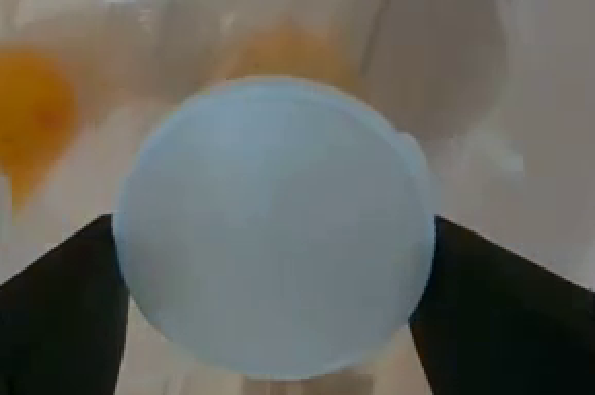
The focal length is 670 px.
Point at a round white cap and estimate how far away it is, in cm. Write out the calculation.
Pixel: (278, 208)
Edge pixels: (128, 178), (427, 278)
Size in the image = √((427 − 128)² + (278 − 178)²) = 315 px
True size ≈ 4.1 cm
Depth = focal length × true size / size in the image = 670 × 4.1 / 315 = 8.7 cm
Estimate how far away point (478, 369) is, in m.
0.079
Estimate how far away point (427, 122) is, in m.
0.179
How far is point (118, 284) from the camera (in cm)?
9.3
